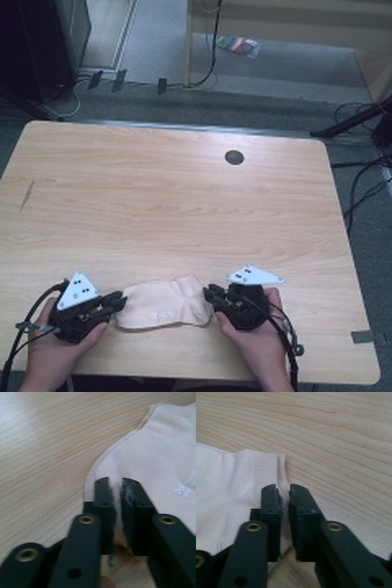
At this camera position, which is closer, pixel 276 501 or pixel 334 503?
pixel 276 501

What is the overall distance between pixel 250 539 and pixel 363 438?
12.9cm

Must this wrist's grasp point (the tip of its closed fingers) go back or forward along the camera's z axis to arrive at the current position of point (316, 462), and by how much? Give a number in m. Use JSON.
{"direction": "forward", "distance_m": 0.033}

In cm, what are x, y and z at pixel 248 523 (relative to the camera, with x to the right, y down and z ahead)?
(-1.9, 1.4, 6.9)

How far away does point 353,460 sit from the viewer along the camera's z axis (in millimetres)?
142

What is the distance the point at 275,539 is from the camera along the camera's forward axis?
0.075 m

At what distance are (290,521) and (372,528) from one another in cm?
5.6

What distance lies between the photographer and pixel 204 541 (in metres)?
0.104

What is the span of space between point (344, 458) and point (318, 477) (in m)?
0.025

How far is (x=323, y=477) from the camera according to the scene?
5.45 inches

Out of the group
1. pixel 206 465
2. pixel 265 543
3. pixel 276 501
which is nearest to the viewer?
pixel 265 543

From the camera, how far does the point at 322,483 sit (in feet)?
0.445

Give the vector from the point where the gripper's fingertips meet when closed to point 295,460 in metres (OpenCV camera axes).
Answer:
(0.008, -0.031, 0.037)

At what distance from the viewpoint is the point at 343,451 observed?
14.8 cm

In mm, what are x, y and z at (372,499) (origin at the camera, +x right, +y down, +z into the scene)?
(51, 6, 126)

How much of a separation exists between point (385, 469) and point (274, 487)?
0.084m

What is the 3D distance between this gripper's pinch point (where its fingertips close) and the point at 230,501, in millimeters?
36

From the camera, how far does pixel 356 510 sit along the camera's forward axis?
0.123 metres

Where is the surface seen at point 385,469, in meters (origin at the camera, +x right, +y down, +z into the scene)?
(0.064, -0.015, 0.135)

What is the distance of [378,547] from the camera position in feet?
0.363

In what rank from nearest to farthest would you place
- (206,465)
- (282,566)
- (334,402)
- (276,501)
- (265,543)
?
1. (265,543)
2. (276,501)
3. (282,566)
4. (206,465)
5. (334,402)

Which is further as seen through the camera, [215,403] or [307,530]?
[215,403]

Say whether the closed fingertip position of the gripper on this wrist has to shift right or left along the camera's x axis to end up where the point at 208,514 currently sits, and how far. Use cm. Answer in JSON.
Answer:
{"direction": "left", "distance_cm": 5.1}

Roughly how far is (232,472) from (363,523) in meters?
0.100

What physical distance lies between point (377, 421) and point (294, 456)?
75mm

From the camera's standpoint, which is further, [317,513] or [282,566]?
[282,566]

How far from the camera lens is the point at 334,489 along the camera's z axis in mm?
132
